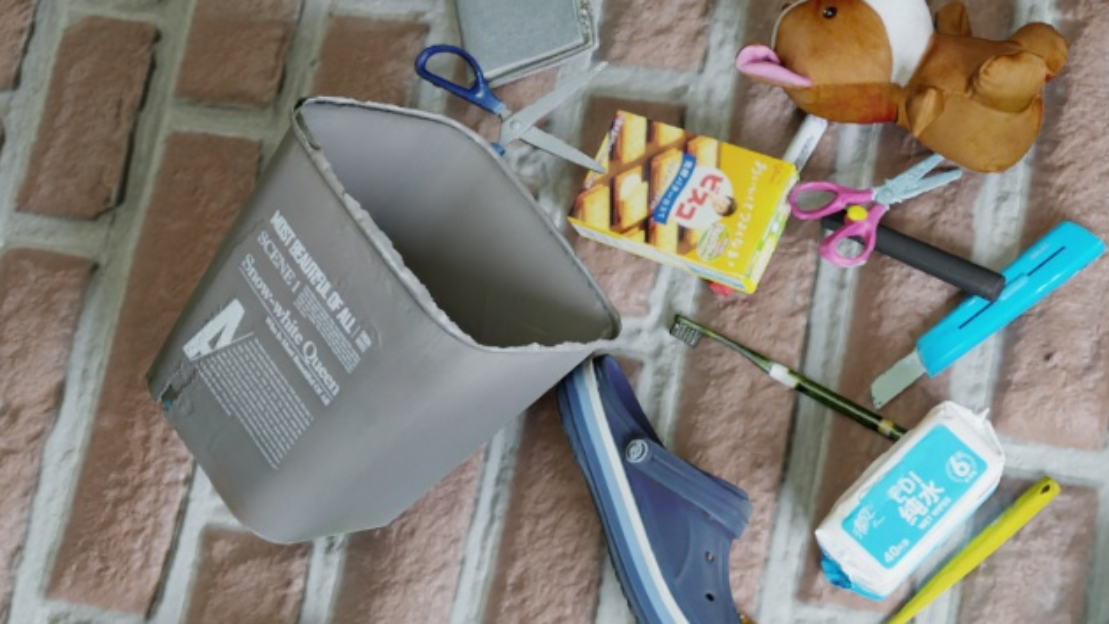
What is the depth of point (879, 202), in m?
1.075
